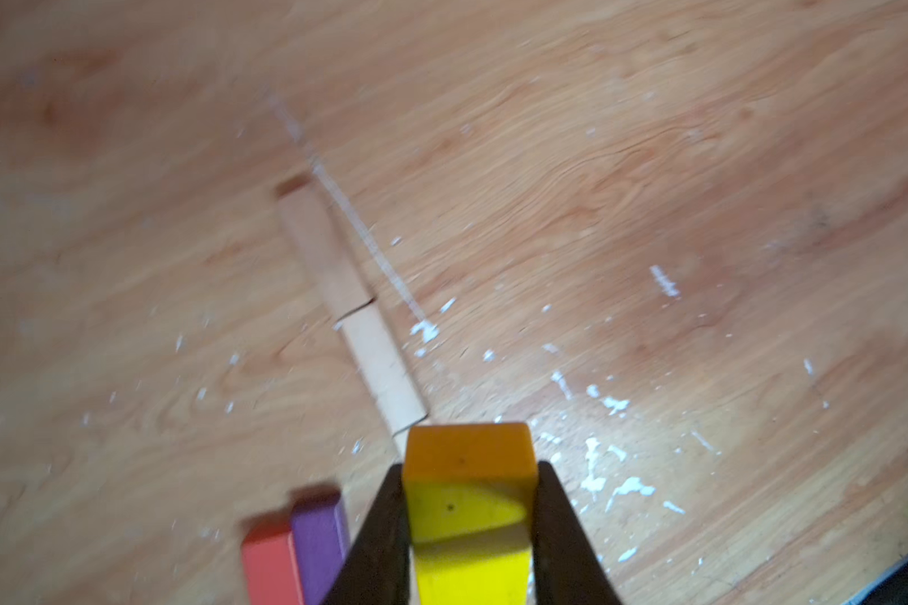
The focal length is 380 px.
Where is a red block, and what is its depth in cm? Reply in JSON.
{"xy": [270, 566], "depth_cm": 23.0}
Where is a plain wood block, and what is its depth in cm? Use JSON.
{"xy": [304, 213], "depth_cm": 23.7}
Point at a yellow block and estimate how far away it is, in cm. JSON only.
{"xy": [470, 465], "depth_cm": 8.2}
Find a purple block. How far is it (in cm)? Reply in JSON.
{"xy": [319, 522], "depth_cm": 23.3}
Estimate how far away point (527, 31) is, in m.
0.26
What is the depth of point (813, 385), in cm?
29.9
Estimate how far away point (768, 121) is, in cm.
28.7
